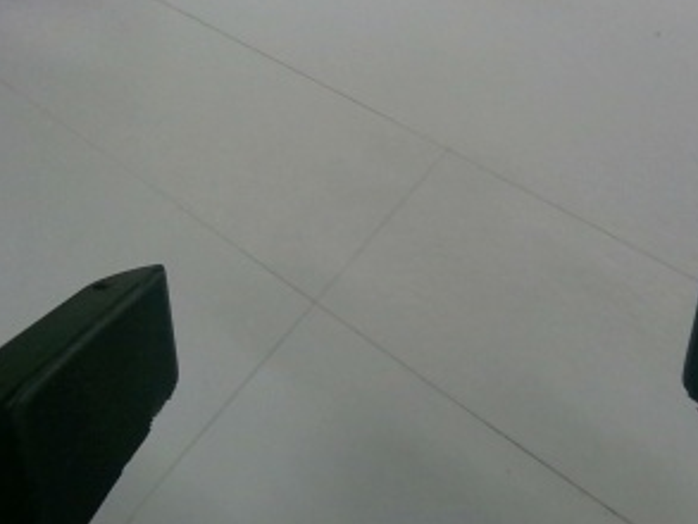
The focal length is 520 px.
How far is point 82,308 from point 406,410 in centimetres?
12.7

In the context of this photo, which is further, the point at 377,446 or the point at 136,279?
the point at 377,446

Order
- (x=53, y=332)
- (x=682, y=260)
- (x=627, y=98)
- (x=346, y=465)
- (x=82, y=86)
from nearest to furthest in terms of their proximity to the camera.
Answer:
(x=53, y=332)
(x=346, y=465)
(x=682, y=260)
(x=627, y=98)
(x=82, y=86)

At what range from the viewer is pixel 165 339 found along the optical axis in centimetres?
8.8

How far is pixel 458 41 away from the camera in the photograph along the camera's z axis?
264mm

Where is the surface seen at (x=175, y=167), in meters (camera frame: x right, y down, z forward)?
(-0.079, -0.043, 0.241)

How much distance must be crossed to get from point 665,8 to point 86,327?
0.32 metres

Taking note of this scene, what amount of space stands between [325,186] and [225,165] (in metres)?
0.05

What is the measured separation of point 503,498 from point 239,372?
0.10m

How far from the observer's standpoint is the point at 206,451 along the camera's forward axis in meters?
0.18

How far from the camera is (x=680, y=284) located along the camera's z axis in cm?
19.1

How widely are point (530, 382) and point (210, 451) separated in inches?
4.46

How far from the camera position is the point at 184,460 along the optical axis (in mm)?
180

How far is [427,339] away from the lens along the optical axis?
0.19 meters

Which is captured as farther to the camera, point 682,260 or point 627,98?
point 627,98

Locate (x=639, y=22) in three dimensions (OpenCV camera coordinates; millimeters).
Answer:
(153, -126, 260)

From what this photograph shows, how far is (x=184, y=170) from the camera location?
0.24 metres

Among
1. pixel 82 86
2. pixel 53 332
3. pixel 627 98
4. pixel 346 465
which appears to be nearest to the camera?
pixel 53 332

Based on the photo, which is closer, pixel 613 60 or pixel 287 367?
pixel 287 367

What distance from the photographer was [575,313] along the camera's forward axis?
190 millimetres

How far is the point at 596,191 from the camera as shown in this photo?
21.3 cm

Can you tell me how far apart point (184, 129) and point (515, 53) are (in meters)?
0.17

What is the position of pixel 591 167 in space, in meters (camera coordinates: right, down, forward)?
(0.106, -0.041, 0.220)
